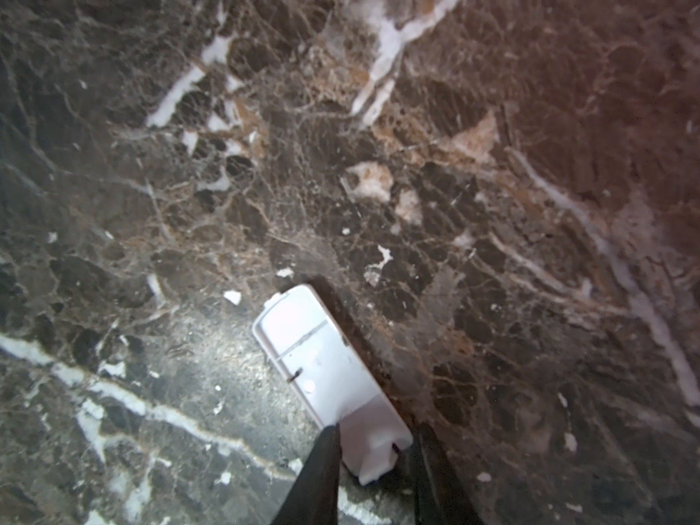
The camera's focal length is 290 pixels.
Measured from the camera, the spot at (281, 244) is 10.2 centimetres away.
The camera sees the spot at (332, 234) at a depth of 9.9 centimetres.
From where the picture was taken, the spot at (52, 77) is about 11.6 centimetres away.
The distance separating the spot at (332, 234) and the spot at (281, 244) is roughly 1.8 centimetres.
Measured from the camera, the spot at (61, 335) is 11.6 centimetres away.
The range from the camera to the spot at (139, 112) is 11.1 centimetres.
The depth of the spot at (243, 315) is 10.4 centimetres.
